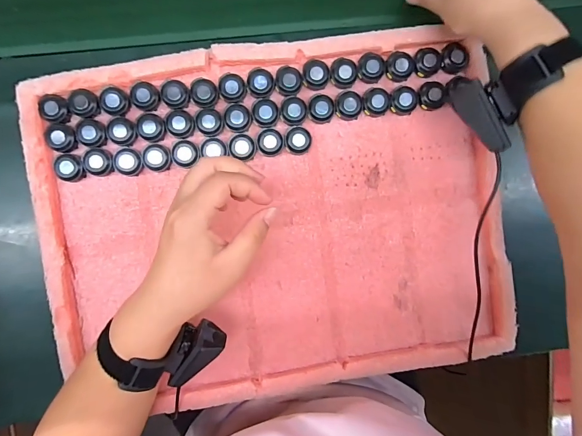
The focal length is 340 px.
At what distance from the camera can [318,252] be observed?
0.381 metres

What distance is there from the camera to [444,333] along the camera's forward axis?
0.395 m

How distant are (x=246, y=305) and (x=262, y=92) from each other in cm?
23.4

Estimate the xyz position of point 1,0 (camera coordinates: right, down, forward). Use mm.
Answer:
(-339, -255, 389)

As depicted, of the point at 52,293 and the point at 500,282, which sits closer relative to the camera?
the point at 52,293

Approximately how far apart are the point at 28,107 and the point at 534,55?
18.53 inches

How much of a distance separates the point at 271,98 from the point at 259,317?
0.797 ft

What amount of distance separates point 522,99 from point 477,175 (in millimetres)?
115

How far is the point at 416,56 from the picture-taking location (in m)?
0.370

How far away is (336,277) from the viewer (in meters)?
0.383

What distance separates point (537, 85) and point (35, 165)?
0.472 metres

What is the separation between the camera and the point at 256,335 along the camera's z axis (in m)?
0.380

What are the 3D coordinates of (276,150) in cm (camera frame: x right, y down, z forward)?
(-1.6, -7.2, 36.3)

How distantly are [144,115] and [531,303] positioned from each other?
0.517 metres

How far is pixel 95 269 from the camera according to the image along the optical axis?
36.5cm

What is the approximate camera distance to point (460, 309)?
0.394 meters

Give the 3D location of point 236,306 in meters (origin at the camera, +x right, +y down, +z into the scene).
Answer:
(-0.062, 0.100, 0.377)

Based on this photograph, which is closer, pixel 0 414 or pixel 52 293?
pixel 52 293

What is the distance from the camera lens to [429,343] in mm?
388

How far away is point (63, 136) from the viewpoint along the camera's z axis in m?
0.346
